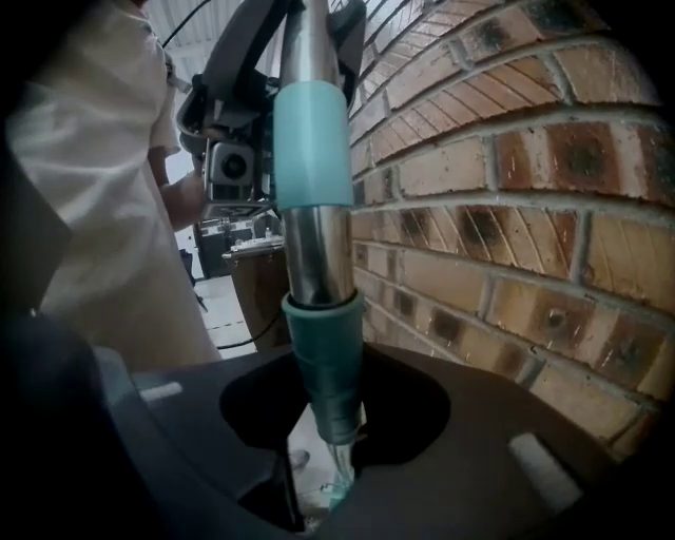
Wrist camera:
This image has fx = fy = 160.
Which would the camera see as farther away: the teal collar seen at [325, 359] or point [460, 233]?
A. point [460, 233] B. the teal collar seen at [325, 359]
A

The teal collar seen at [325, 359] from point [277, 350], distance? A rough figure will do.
3 cm

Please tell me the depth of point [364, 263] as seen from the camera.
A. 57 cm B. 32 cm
B

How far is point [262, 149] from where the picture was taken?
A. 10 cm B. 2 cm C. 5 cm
A

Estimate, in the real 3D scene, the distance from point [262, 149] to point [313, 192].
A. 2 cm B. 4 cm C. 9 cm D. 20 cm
C

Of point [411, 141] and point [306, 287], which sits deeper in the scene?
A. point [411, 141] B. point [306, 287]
A

